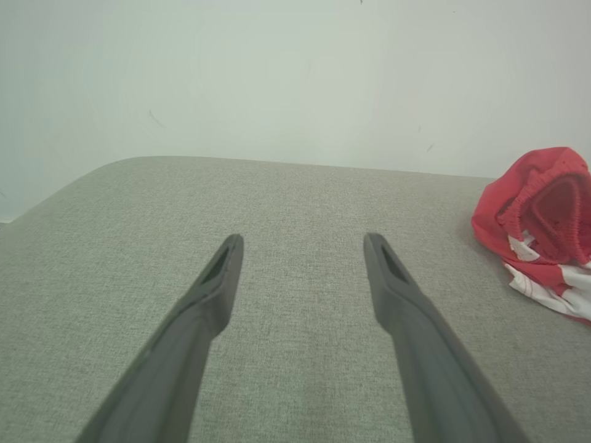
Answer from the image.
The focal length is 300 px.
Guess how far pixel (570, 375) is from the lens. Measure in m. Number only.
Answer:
0.19
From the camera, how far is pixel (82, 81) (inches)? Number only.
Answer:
24
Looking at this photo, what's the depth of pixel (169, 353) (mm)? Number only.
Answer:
63
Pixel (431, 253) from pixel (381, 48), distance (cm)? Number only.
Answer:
45
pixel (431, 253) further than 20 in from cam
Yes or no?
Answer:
No.
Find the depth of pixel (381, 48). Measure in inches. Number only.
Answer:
22
